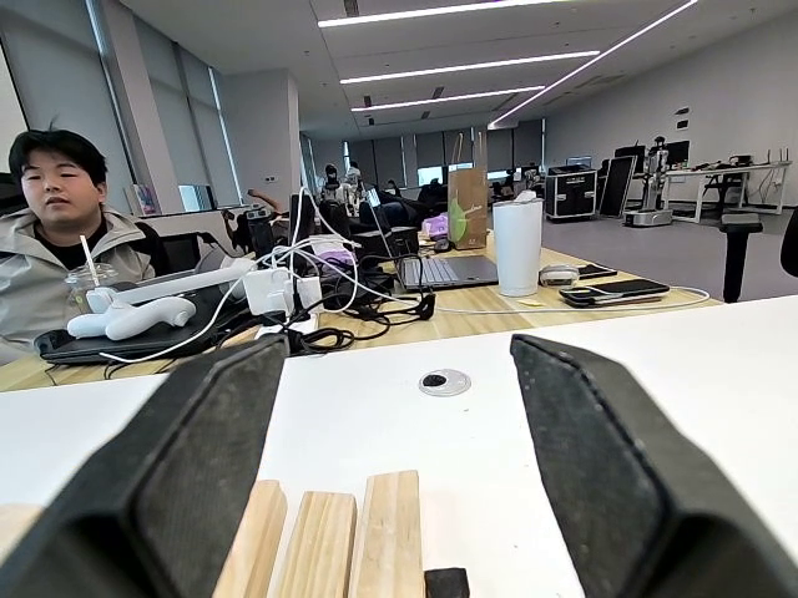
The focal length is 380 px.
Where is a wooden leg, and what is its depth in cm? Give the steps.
Location: (387, 560)
Edges: (358, 534), (420, 534)
Apparent size = 420 - 358 = 62 px
Physical size ≈ 3.6 cm
Distance = focal length * physical size / apparent size = 380 * 3.6 / 62 = 22.1 cm
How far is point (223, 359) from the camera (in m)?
0.073
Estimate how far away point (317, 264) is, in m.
0.705
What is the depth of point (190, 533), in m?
0.060
